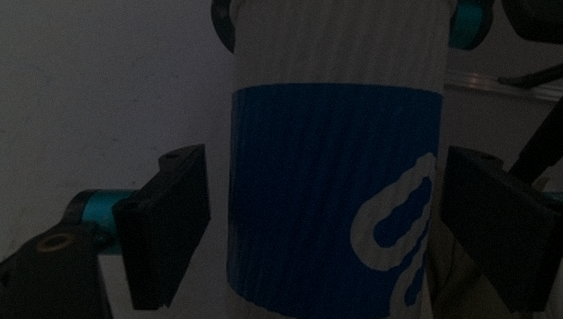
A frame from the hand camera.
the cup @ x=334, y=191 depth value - 6.9 centimeters
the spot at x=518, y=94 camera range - 112.1 centimeters
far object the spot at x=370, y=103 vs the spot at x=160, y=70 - the spot at x=160, y=70
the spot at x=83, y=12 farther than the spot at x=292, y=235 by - 26.5 centimeters
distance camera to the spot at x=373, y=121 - 8.0 centimeters
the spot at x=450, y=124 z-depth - 105.2 centimeters
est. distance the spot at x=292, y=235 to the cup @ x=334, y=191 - 2.3 centimeters
